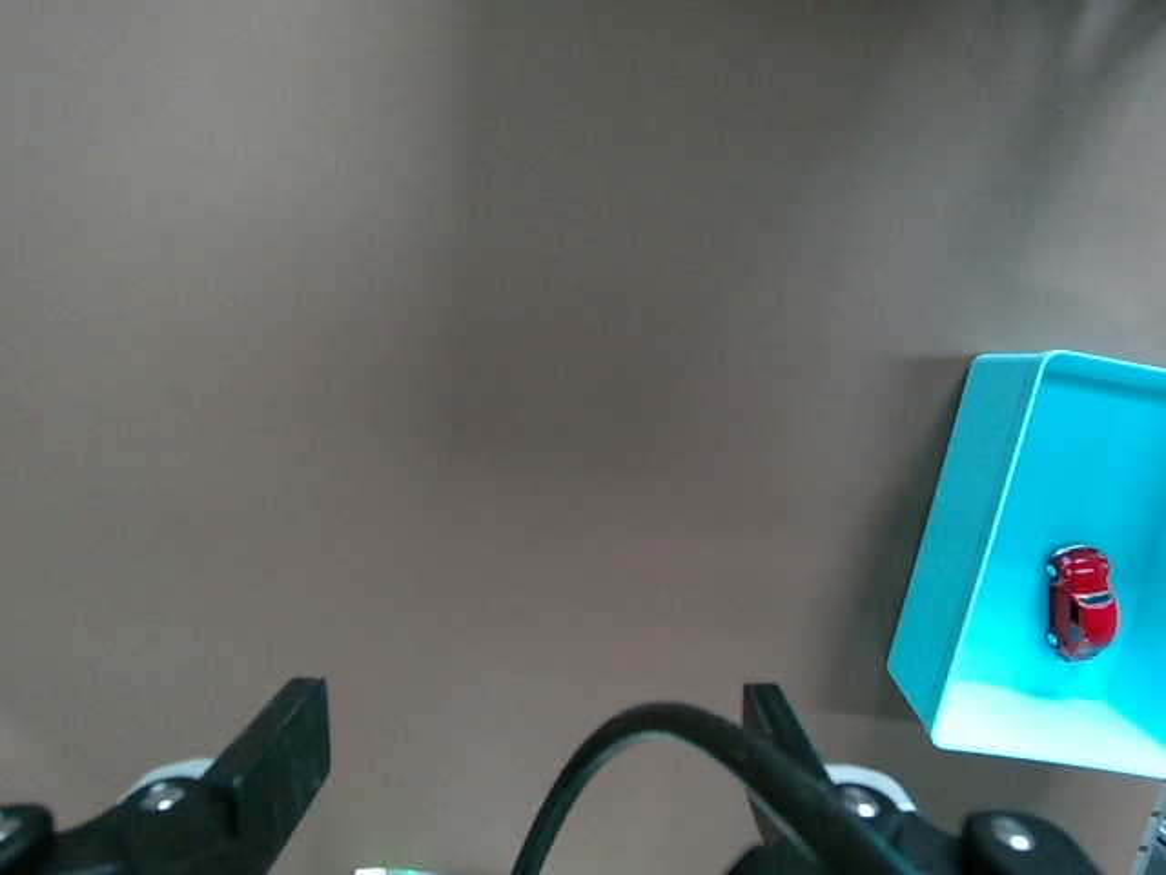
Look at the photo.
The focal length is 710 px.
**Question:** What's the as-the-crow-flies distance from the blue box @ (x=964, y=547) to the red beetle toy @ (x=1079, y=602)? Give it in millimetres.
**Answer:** 149 millimetres

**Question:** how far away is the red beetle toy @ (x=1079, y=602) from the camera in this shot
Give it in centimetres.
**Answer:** 57.5 centimetres

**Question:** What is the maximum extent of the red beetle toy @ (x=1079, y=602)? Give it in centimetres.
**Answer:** 9.7 centimetres

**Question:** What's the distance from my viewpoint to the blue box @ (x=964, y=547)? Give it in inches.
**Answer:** 20.4 inches

